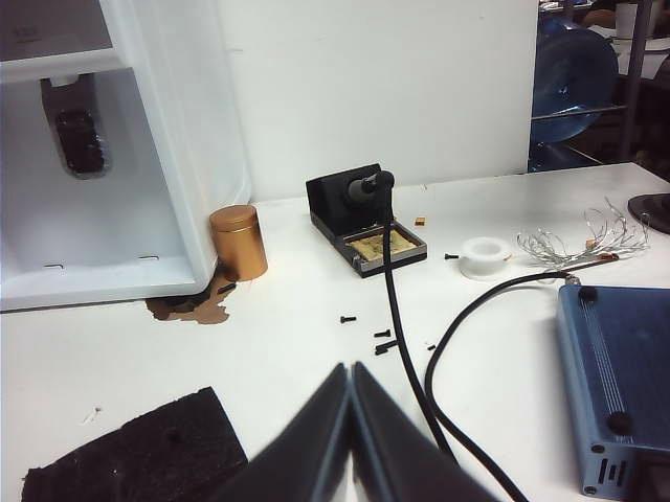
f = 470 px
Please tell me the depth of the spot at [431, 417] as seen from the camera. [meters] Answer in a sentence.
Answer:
The camera sees the spot at [431, 417] at a depth of 0.277 m.
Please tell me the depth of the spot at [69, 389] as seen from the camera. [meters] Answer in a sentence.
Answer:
The camera sees the spot at [69, 389] at a depth of 0.351 m.
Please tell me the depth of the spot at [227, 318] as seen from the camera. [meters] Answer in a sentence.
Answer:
The camera sees the spot at [227, 318] at a depth of 0.410 m.
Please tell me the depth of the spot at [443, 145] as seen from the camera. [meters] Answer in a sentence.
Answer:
The camera sees the spot at [443, 145] at a depth of 0.653 m.
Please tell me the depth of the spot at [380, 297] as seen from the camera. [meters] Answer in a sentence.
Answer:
The camera sees the spot at [380, 297] at a depth of 0.411 m.
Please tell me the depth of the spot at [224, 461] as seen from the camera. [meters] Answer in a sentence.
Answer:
The camera sees the spot at [224, 461] at a depth of 0.256 m.
